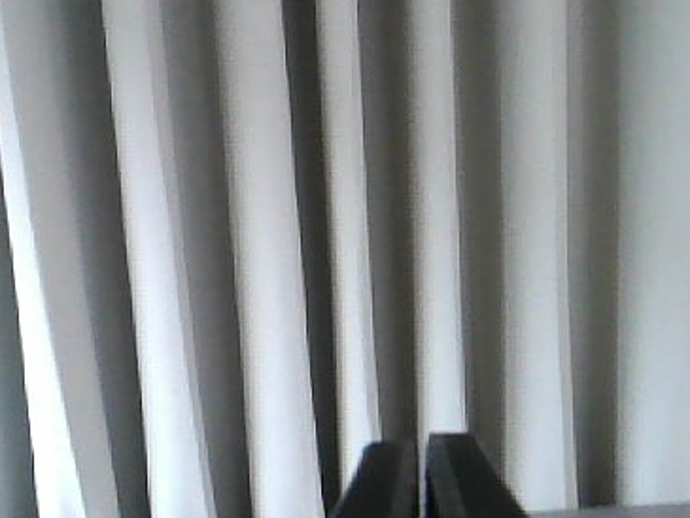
Q1. How far is the spot at pixel (x=484, y=250) from the spot at pixel (x=182, y=61), in millimeters? Just the number.
A1. 296

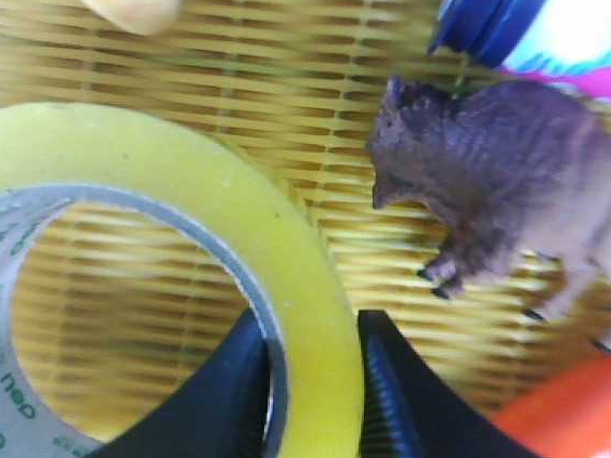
Q2. How far is the blue-capped bottle at pixel (x=557, y=15) from the yellow tape at pixel (x=177, y=177), in millimeters? Just the number.
A2. 92

